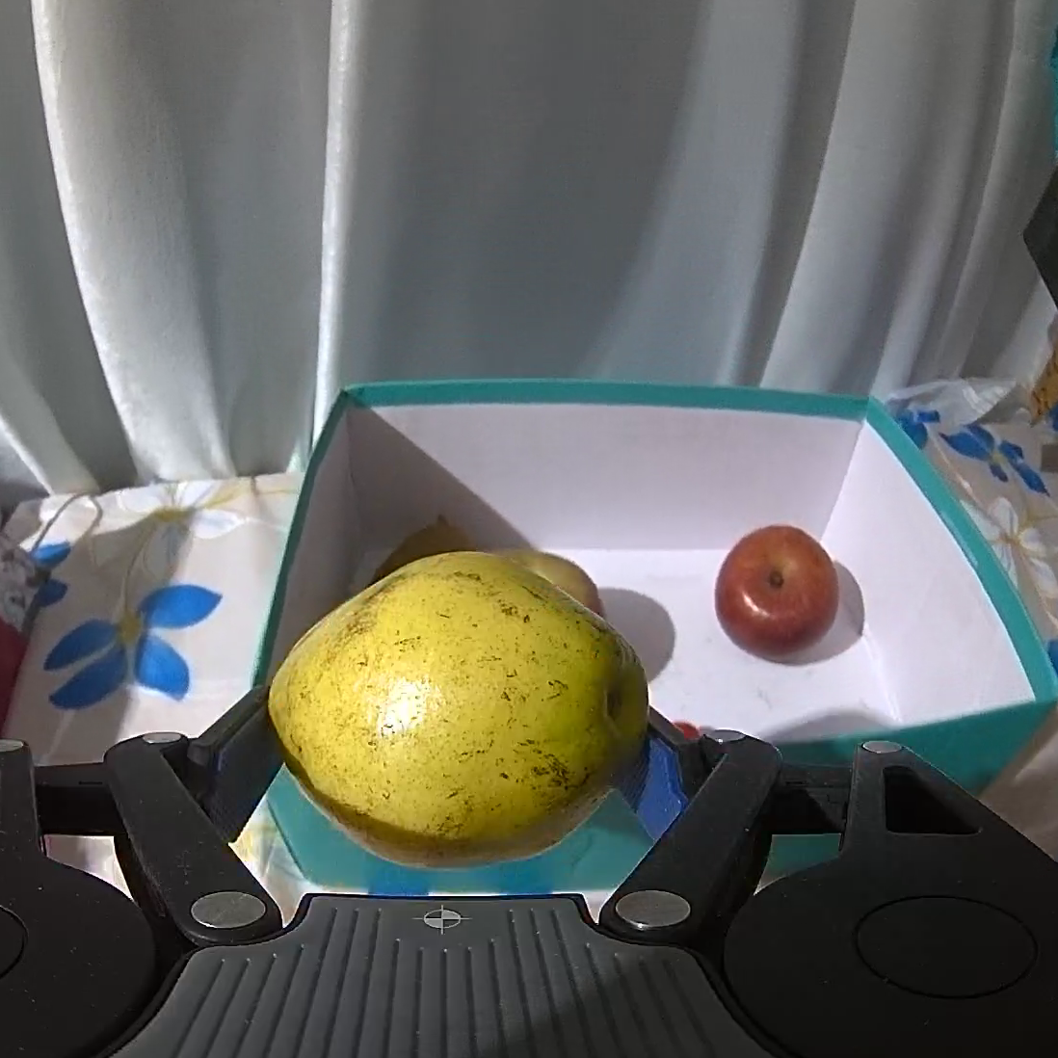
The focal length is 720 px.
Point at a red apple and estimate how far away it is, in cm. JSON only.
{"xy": [777, 583], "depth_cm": 31.8}
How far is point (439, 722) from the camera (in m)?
0.101
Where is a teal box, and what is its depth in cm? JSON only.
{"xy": [632, 479], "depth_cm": 37.6}
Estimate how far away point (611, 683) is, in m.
0.108
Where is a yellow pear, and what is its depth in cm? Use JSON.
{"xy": [462, 709], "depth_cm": 10.1}
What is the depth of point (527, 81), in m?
0.346
